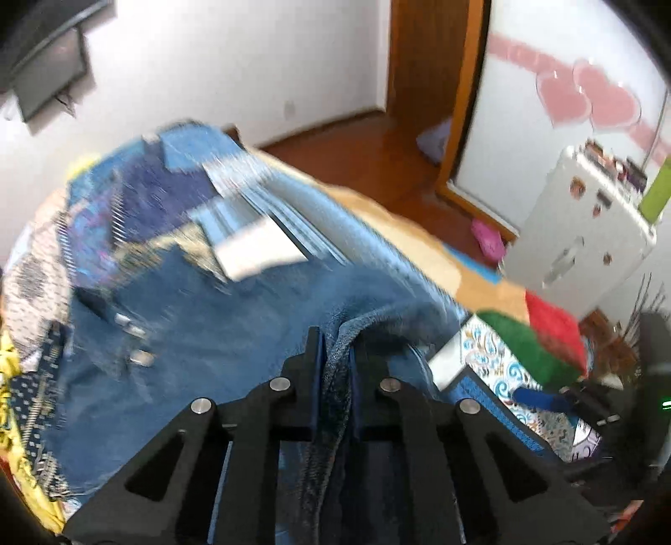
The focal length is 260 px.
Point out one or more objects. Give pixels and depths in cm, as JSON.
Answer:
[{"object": "denim garment", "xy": [201, 334], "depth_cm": 22.1}]

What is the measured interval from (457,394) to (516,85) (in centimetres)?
102.5

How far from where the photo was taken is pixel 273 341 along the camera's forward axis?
0.226m

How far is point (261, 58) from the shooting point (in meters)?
1.019

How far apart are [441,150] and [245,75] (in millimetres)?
1175

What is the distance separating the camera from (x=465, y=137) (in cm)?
90.1

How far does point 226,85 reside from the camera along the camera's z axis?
1.018m

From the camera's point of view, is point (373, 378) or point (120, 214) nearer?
point (373, 378)

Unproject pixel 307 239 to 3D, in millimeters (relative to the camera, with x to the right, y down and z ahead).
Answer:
(-35, -38, 309)

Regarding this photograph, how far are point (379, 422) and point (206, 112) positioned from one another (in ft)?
4.942

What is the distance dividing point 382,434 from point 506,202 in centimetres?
118.4

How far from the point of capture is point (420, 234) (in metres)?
0.325

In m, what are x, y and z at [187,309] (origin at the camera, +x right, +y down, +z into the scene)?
(-0.151, 0.039, 0.229)

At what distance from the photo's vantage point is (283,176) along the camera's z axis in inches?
17.18

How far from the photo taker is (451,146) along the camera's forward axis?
37.46 inches

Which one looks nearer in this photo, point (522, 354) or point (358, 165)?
point (522, 354)

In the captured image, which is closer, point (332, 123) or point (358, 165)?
point (358, 165)

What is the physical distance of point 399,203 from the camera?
1182mm
